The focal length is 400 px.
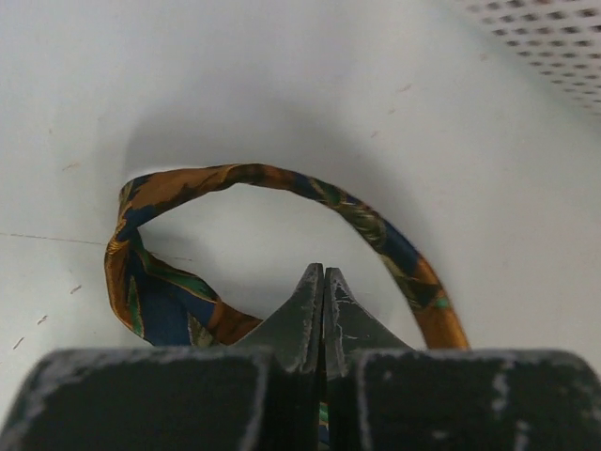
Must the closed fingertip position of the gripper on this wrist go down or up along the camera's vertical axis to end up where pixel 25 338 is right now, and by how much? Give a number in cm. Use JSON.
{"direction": "down", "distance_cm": 2.4}

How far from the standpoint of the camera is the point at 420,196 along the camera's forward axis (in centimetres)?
21.9

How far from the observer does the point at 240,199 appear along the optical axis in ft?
0.595

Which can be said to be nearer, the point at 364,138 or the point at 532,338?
the point at 364,138

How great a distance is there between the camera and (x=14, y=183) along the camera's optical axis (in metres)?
0.149

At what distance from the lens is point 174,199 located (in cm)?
15.8

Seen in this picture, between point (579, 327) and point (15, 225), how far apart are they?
36.1cm

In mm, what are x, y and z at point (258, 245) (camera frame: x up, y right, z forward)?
(-9, -19, 187)

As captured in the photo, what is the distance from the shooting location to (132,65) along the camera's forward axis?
0.158m

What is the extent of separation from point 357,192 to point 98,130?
11.6 centimetres

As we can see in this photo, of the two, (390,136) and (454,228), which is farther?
(454,228)

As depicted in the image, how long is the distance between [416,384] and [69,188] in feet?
0.520

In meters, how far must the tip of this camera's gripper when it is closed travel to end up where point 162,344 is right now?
0.067

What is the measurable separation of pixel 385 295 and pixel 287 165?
0.297 ft

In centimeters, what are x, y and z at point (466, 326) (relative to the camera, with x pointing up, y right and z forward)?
(-6.4, 10.5, 24.8)

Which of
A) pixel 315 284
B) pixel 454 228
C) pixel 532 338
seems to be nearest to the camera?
pixel 315 284

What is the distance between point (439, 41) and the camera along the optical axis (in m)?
0.209

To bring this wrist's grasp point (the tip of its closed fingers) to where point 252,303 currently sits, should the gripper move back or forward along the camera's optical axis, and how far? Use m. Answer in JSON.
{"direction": "forward", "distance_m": 0.041}

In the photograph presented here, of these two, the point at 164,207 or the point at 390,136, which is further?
the point at 390,136

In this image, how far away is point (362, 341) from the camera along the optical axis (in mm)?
78

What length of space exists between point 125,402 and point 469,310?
9.80 inches

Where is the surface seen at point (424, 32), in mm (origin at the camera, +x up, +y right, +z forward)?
(100, 65, 205)

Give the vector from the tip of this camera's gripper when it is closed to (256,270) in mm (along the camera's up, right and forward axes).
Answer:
(-3, -28, 40)

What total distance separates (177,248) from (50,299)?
0.160 feet

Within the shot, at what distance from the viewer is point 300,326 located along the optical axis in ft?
0.287

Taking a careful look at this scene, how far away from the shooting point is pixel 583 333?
0.987ft

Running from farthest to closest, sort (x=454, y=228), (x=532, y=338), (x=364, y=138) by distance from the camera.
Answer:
(x=532, y=338) → (x=454, y=228) → (x=364, y=138)
